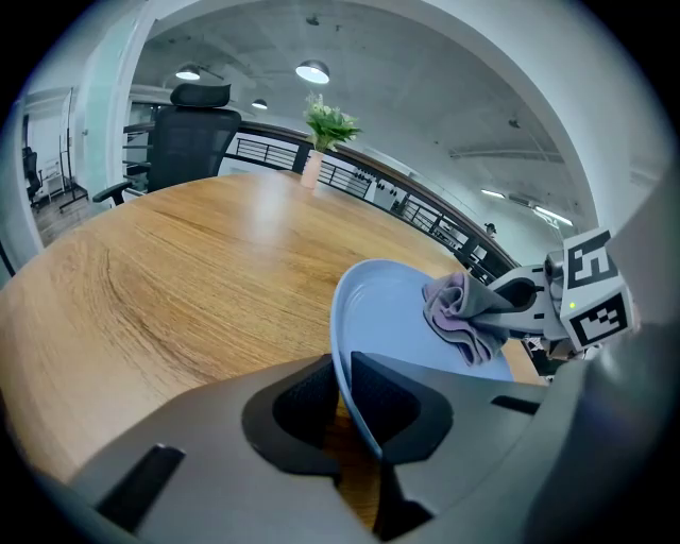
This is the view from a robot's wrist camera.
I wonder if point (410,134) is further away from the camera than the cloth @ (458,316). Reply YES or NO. YES
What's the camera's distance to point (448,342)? From the viewpoint of this photo, point (448,342) is 15.6 cm away.
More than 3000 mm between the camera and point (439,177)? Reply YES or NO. YES
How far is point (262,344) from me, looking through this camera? Relative to the camera, point (262,344) sits at a depth of 9.8 cm.
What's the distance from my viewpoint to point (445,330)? The distance from the camera to point (445,330) is 16.0 cm.
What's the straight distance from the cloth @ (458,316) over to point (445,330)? The distance from the cloth @ (458,316) to point (445,330) is 2.7 cm.
